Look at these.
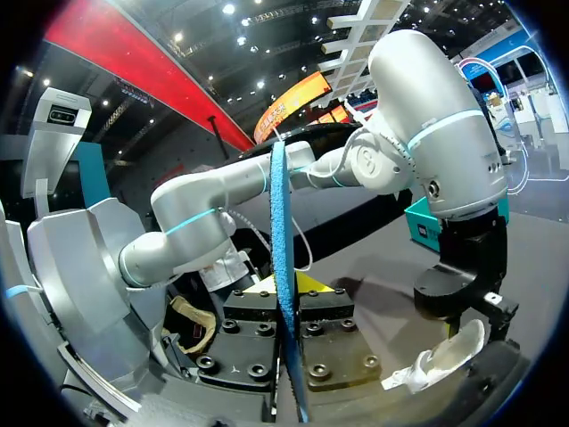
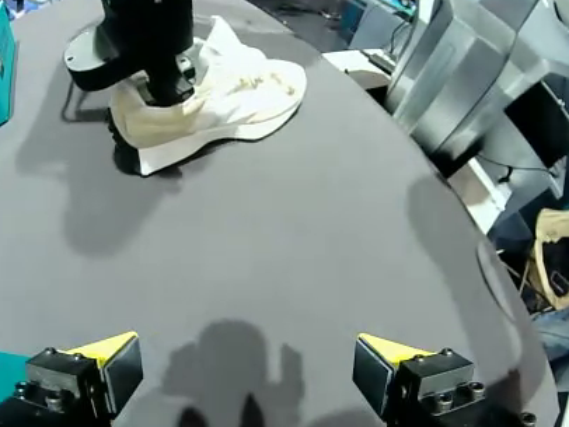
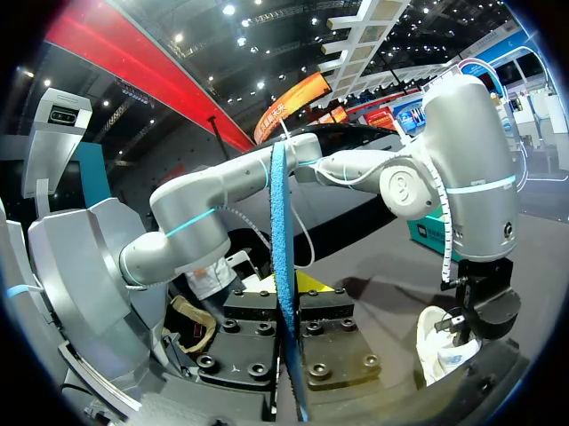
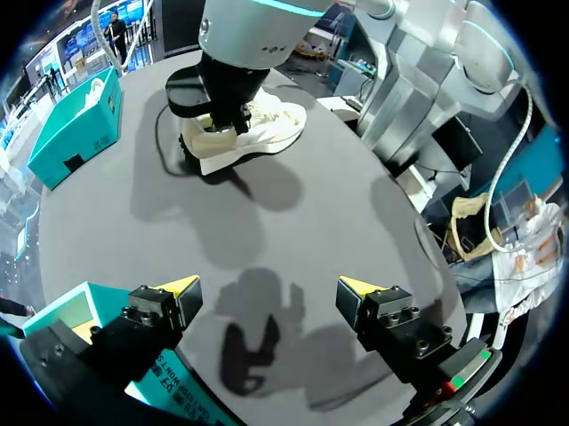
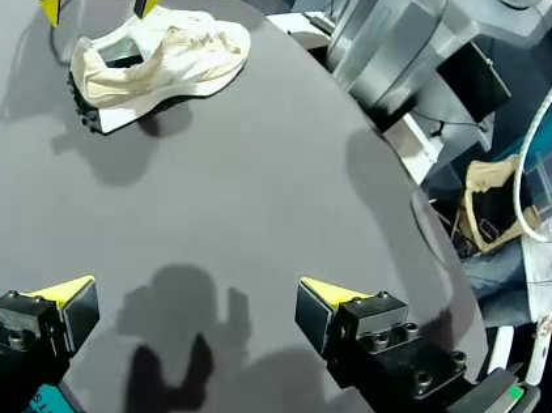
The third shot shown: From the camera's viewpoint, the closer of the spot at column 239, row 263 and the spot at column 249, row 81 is the spot at column 239, row 263.
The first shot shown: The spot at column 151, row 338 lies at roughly 0.33 m from the camera.
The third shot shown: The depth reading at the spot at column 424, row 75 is 5.18 m.
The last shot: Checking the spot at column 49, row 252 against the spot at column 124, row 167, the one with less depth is the spot at column 49, row 252.
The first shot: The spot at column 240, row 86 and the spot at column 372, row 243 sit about 6.39 m from each other.
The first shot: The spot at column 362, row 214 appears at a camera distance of 2.66 m.
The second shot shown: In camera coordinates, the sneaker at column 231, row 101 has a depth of 0.33 m.
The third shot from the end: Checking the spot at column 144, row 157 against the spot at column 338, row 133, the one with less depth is the spot at column 338, row 133.
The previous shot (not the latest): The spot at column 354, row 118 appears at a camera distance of 0.92 m.
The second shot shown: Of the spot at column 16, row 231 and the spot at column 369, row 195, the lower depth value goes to the spot at column 16, row 231.
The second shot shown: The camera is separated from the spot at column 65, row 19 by 0.49 m.
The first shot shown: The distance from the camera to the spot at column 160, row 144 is 5.74 m.
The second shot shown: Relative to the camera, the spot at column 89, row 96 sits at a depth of 0.38 m.
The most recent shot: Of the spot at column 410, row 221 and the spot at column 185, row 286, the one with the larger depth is the spot at column 410, row 221.
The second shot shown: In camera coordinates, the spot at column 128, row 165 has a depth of 0.33 m.
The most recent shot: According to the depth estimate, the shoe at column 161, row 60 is 0.27 m from the camera.
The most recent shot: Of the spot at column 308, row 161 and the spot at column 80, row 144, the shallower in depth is the spot at column 80, row 144.
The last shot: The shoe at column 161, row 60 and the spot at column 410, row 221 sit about 0.45 m from each other.
